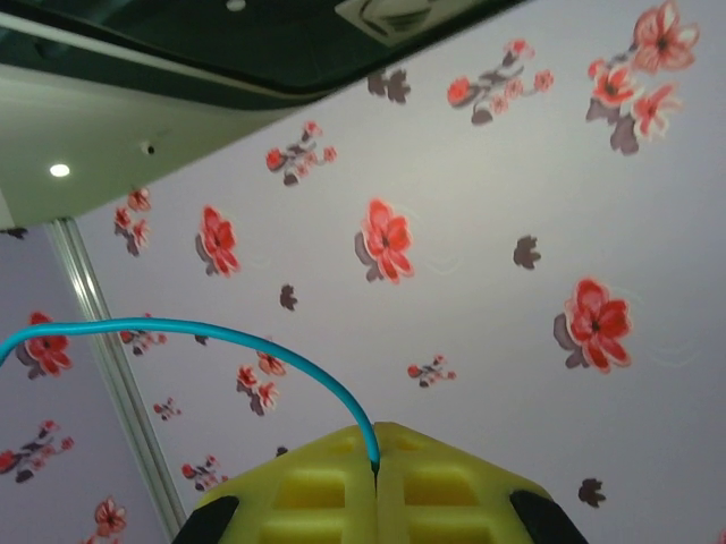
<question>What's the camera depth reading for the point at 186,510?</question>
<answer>Roughly 89.8 centimetres</answer>
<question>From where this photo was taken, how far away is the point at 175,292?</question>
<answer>Roughly 79.0 centimetres</answer>
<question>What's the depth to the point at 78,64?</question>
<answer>Roughly 236.9 centimetres</answer>
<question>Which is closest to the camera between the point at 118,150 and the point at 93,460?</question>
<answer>The point at 93,460</answer>
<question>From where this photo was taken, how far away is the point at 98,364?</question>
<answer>Roughly 84.1 centimetres</answer>
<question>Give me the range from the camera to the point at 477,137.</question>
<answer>Roughly 54.4 centimetres</answer>
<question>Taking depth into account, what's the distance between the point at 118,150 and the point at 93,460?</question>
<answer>Roughly 279.4 centimetres</answer>
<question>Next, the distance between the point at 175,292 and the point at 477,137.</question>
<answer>Roughly 57.6 centimetres</answer>
